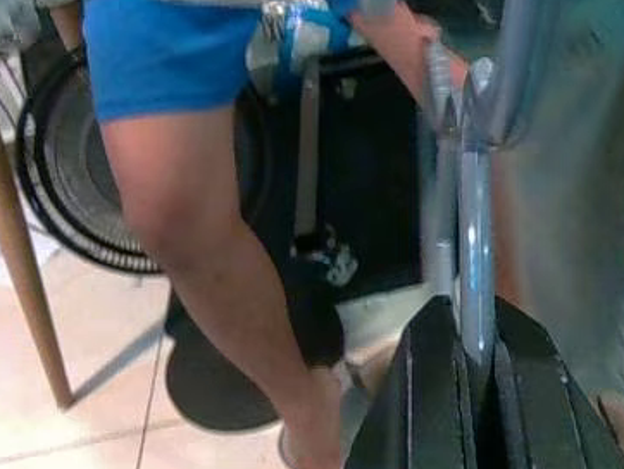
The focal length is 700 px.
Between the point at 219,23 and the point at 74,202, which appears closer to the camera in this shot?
the point at 219,23

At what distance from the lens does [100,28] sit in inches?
24.47

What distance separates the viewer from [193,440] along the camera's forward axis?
1.051 m

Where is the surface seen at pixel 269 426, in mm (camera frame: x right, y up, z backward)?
(-59, -283, -1032)

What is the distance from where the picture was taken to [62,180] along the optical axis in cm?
97.8

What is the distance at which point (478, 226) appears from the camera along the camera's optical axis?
9.6 centimetres

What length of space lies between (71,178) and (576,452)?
980mm

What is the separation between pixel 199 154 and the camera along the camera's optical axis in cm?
68.8

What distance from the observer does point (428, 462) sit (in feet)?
0.225

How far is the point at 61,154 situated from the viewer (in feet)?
3.162

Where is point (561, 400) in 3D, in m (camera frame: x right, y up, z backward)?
(0.028, -0.019, -0.075)

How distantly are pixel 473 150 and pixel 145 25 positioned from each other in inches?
21.75

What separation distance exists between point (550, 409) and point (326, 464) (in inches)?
34.48

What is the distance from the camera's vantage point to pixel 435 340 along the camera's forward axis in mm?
85

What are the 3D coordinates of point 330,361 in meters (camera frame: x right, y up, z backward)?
(0.031, -0.192, -1.055)

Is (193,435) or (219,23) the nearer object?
(219,23)

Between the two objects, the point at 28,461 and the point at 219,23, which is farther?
the point at 28,461

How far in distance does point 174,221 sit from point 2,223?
0.502 metres

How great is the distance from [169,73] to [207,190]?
0.428ft

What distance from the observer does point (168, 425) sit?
1.087 m

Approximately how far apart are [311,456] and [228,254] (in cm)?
31.1
